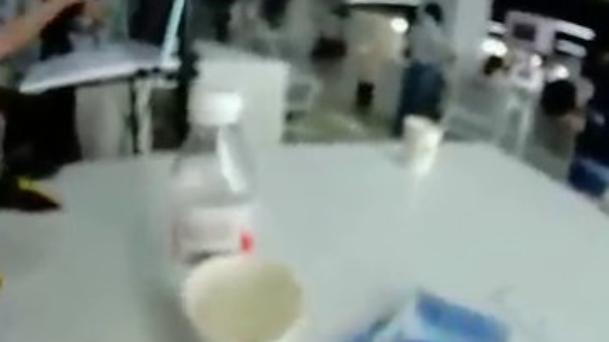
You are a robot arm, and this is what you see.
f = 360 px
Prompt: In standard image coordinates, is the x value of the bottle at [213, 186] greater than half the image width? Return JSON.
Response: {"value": "no"}

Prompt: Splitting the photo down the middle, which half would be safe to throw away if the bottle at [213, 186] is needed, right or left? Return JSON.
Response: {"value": "right"}

